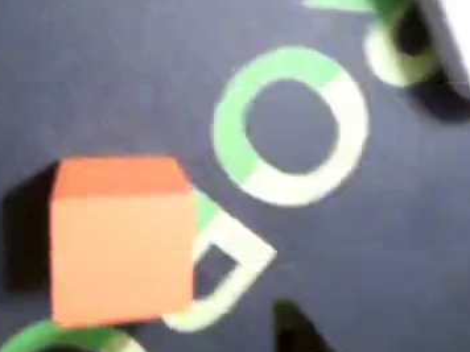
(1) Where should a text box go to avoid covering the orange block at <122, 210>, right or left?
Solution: Right
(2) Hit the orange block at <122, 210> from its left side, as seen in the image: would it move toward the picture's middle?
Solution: Yes
